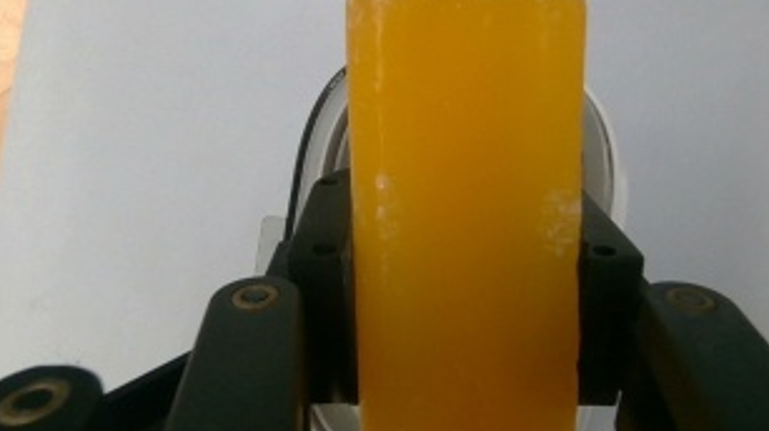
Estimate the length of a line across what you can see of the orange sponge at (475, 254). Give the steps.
Physical span ~ 3.2 cm
Edges: (354, 254), (577, 254)
Apparent span = 577 - 354 = 223 px
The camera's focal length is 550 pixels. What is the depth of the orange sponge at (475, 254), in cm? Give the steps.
Depth = focal length * physical span / apparent span = 550 * 3.2 / 223 = 7.9 cm
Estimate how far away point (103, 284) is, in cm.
22.3
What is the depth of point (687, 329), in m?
0.070
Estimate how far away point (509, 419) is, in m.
0.079
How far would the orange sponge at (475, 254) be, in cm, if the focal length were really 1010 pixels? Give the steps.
Depth = focal length * physical span / apparent span = 1010 * 3.2 / 223 = 14.5 cm
